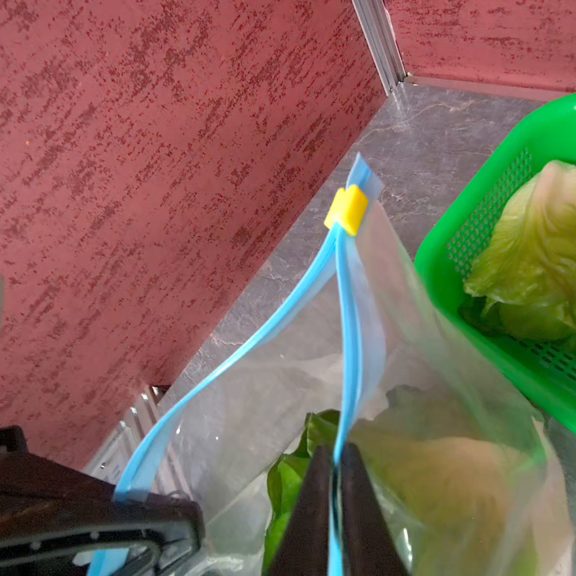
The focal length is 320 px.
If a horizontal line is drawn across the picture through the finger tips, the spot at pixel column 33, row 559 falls below it.
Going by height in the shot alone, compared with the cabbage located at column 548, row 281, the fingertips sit lower.
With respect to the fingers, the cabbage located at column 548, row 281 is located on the right.
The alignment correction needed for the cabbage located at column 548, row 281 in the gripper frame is 0.169 m right and 0.024 m down.
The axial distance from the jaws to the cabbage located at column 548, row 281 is 0.165 m.
